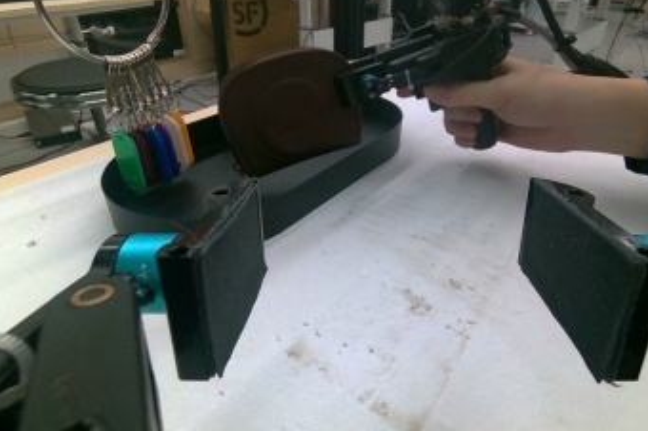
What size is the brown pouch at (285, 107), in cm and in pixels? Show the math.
Real size ≈ 9.0 cm
Opposite edges: (222, 129), (336, 91)
Apparent size = √((336 − 222)² + (129 − 91)²) = 120 px
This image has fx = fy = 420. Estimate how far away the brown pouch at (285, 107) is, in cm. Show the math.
Depth = focal length × real size / apparent size = 420 × 9.0 / 120 = 31.5 cm
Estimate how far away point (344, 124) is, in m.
0.337
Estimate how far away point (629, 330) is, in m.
0.072
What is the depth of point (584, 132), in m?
0.329
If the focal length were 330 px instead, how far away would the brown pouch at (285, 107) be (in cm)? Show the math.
Depth = focal length × real size / apparent size = 330 × 9.0 / 120 = 24.8 cm
